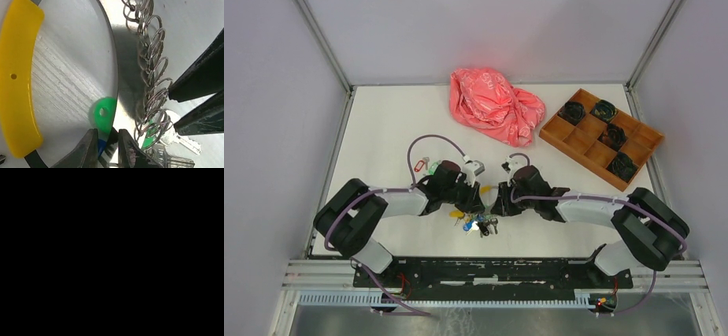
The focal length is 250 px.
> Along the approach vector, what's the offset from the TCP to the green tag at (105,114), in cm?
1.3 cm
